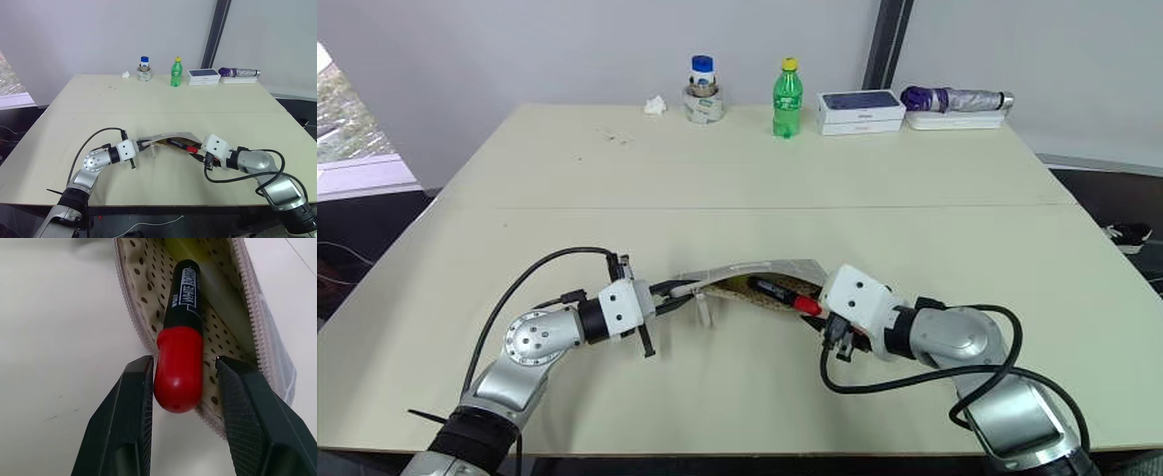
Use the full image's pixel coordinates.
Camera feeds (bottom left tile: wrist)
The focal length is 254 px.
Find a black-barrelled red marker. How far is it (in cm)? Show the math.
Location: (180, 341)
Edge pixels: (158, 335), (203, 336)
Size in pixels = √((203 − 158)² + (336 − 335)²) = 45 px
Physical size ≈ 1.9 cm
Depth = focal length × physical size / size in pixels = 254 × 1.9 / 45 = 10.7 cm
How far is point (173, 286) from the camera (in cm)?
12.7
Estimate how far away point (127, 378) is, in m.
0.079
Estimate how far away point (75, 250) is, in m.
0.176
